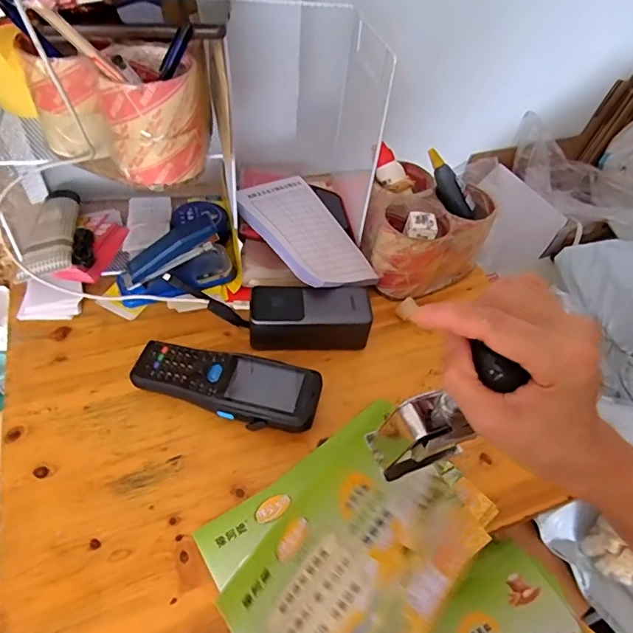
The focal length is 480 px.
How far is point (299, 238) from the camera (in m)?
0.581
